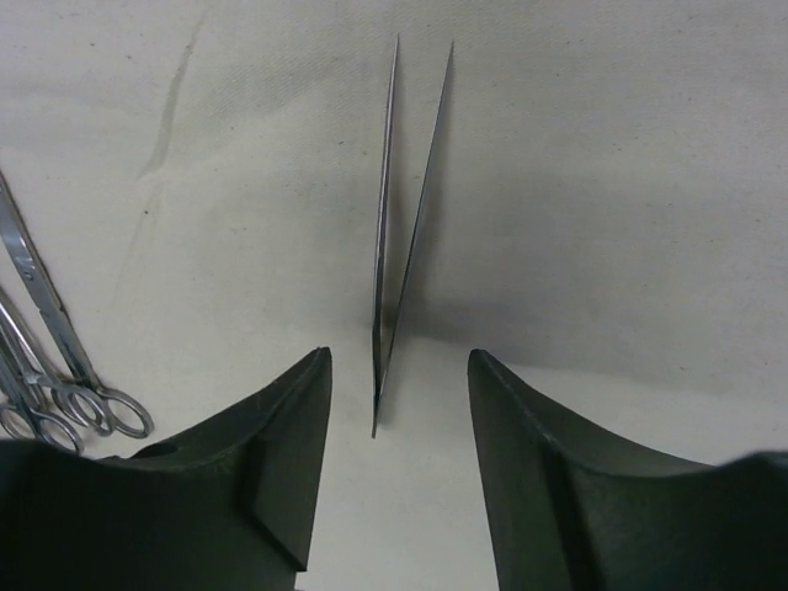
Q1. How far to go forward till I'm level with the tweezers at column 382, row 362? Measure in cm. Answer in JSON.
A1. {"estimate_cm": 1.0}

